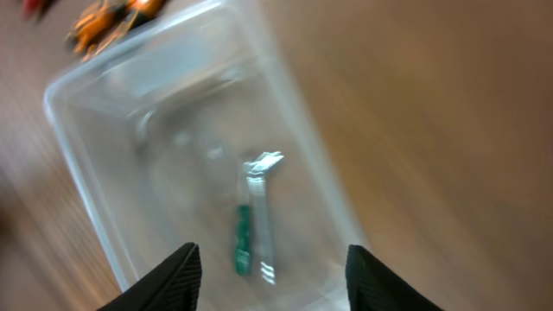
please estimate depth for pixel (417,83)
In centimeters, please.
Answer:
approx. 32.3 centimeters
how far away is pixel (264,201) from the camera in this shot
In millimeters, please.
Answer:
approx. 318 millimeters
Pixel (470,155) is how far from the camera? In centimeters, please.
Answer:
approx. 32.0 centimeters
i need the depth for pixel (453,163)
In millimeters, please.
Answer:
approx. 320 millimeters
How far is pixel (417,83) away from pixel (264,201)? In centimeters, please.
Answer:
approx. 22.3 centimeters
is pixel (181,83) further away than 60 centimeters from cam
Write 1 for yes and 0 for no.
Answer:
0
